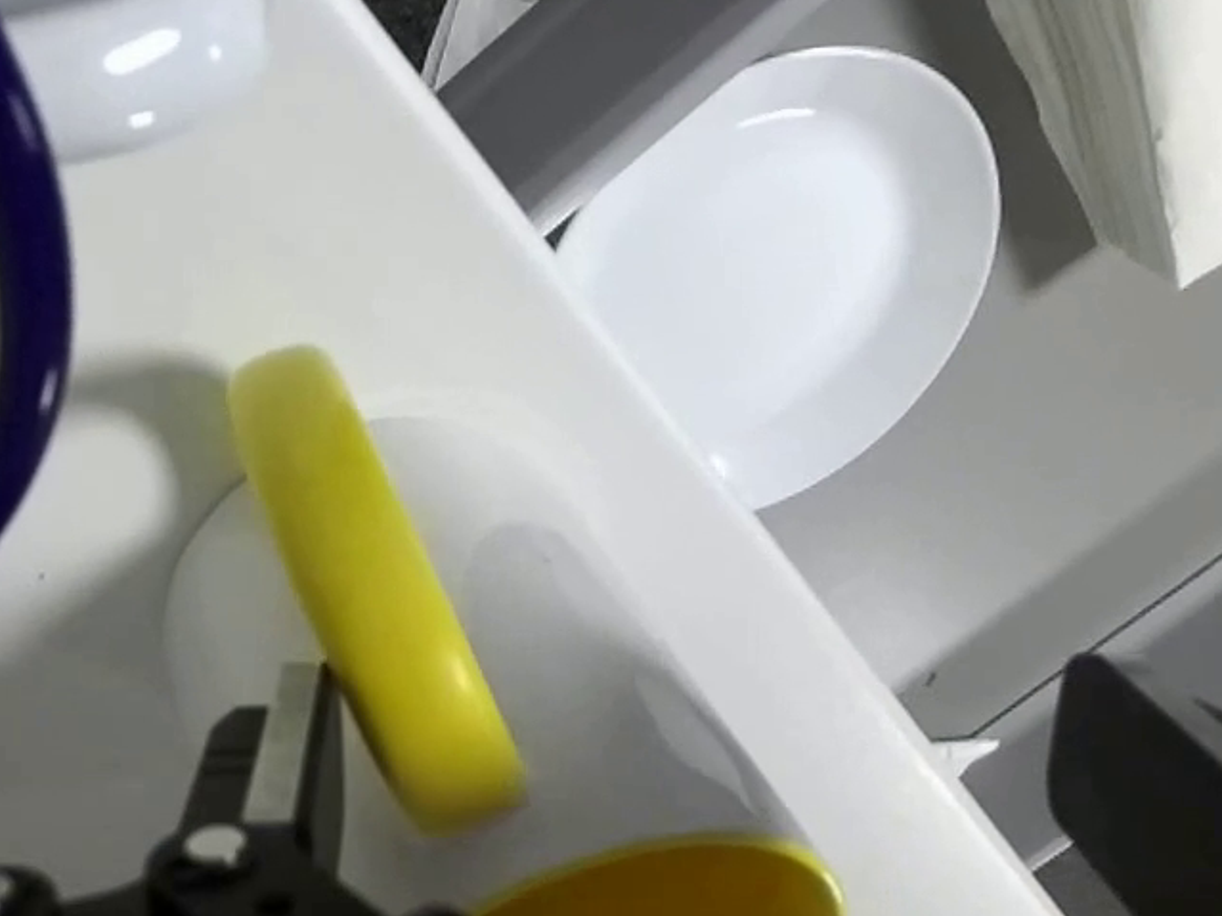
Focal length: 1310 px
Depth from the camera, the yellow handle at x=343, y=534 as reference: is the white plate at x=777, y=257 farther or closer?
Farther
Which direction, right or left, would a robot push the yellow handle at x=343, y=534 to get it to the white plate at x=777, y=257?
Right
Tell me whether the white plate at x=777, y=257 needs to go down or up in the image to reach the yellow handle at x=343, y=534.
Down
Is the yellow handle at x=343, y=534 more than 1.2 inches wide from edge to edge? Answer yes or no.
No
